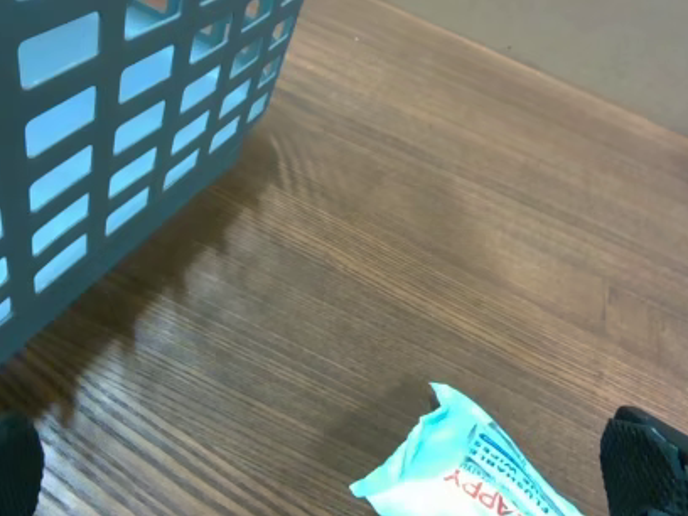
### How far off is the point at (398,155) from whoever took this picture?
39.8 cm

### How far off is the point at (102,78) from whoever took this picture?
15.3 cm

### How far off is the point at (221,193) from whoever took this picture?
32.3 cm

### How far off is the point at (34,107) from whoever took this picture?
13.5 cm

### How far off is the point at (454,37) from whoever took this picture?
56.8 cm

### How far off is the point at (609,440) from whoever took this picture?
9.3 cm

